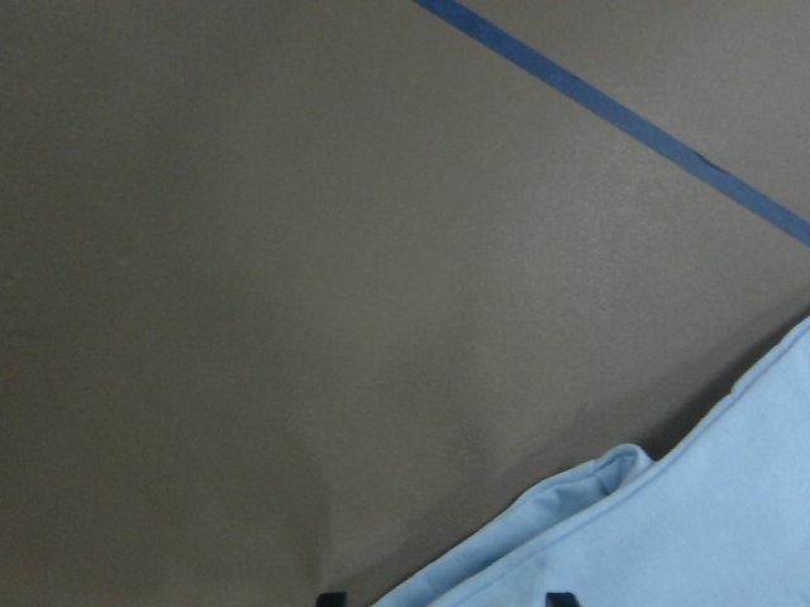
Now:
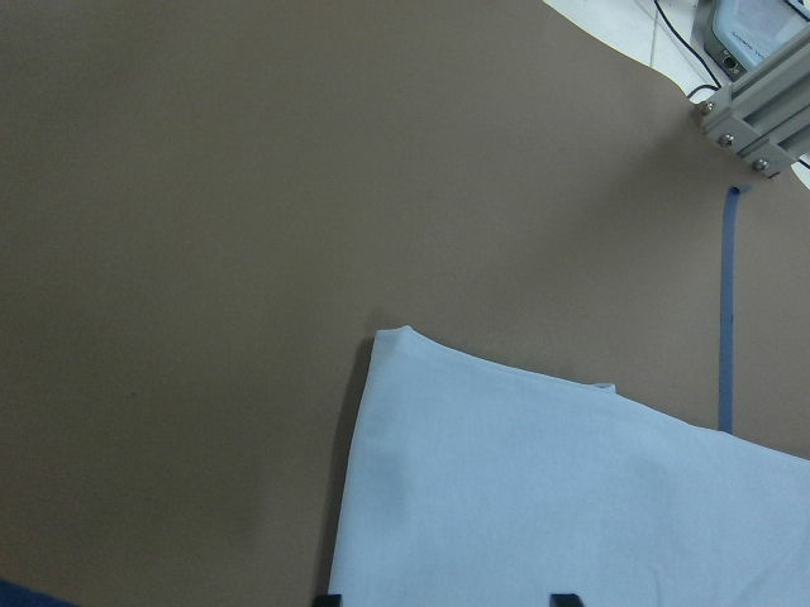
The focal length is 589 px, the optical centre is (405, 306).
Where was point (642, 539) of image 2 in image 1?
out of view
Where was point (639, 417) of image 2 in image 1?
out of view
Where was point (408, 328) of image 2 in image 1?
out of view
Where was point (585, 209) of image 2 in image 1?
out of view
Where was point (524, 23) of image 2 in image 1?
out of view
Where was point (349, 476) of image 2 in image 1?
out of view
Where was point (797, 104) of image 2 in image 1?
out of view
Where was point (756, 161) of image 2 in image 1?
out of view
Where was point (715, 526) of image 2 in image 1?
out of view
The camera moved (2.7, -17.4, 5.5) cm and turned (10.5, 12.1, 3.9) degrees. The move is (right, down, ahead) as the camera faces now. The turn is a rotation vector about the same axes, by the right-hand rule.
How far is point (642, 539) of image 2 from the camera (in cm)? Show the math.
Match in image 1: out of view, so can't triangulate
Depth: about 25.8 cm
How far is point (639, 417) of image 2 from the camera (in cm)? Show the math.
Match in image 1: out of view, so can't triangulate
Depth: about 28.4 cm
